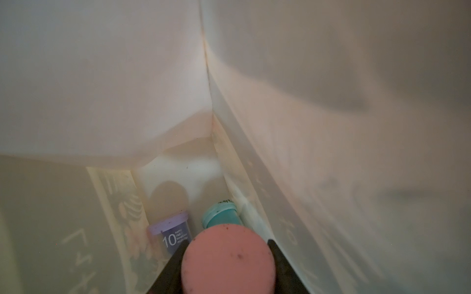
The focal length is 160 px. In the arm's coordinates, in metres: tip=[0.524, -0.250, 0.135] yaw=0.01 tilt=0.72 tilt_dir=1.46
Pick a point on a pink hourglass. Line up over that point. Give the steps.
Pink hourglass: pixel (228, 264)
Going straight down, the gripper lands at: (229, 245)
Error right in the picture ≈ -0.003 m
Error up in the picture ≈ -0.001 m
Picture right, in the arm's axes = (cos(yaw), sin(yaw)) = (cos(0.01), sin(0.01)) = (1.000, 0.010)
Picture up, in the arm's axes = (-sin(yaw), cos(yaw)) = (-0.010, 1.000)
Move = error right · picture right + error up · picture up = -0.003 · (1.000, 0.010) + (-0.001) · (-0.010, 1.000) = (-0.003, -0.001) m
Goal = tip + move = (0.524, -0.250) + (-0.003, -0.001) = (0.521, -0.251) m
Distance to move = √((-0.003)² + (-0.001)²) = 0.003 m
Lined up already (within 0.02 m)? 0.003 < 0.02, so yes
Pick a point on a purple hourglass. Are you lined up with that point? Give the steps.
Purple hourglass: pixel (173, 233)
Going straight down, the gripper lands at: (229, 245)
Error right in the picture ≈ -0.051 m
Error up in the picture ≈ -0.009 m (measured in the arm's xy plane; from this camera angle, the point appears above the landing spot)
Picture right, in the arm's axes = (cos(yaw), sin(yaw)) = (cos(0.01), sin(0.01)) = (1.000, 0.010)
Picture up, in the arm's axes = (-sin(yaw), cos(yaw)) = (-0.010, 1.000)
Move = error right · picture right + error up · picture up = -0.051 · (1.000, 0.010) + (-0.009) · (-0.010, 1.000) = (-0.051, -0.010) m
Goal = tip + move = (0.524, -0.250) + (-0.051, -0.010) = (0.473, -0.260) m
Distance to move = √((-0.051)² + (-0.010)²) = 0.052 m
Lined up (within 0.02 m)? 0.052 ≥ 0.02, so no
